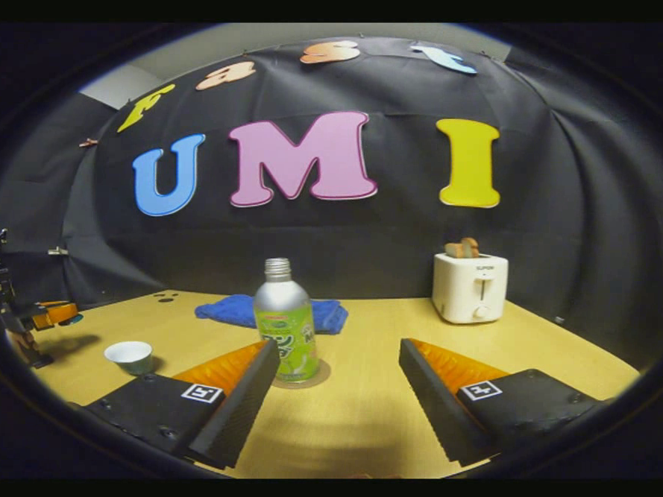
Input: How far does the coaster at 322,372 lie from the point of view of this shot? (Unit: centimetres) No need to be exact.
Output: Somewhere near 29 centimetres.
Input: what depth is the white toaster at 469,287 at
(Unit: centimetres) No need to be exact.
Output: Somewhere near 36 centimetres.
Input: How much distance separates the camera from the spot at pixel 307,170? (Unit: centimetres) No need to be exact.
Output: 54 centimetres.
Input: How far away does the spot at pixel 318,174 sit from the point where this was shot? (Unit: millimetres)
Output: The depth is 539 millimetres.
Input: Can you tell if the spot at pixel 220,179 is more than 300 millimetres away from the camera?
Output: yes
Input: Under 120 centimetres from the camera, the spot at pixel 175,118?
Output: yes
